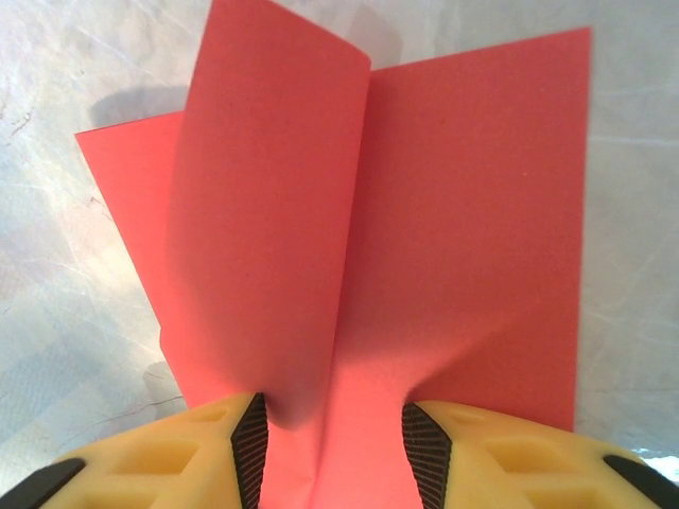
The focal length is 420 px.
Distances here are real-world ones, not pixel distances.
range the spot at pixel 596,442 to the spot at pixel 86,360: 6 inches
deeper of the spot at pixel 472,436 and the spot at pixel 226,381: The spot at pixel 226,381
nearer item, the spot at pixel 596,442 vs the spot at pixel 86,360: The spot at pixel 596,442
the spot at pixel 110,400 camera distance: 6 inches
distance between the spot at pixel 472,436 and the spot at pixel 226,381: 2 inches
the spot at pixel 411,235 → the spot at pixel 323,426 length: 2 inches
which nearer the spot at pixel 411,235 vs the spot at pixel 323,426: The spot at pixel 411,235
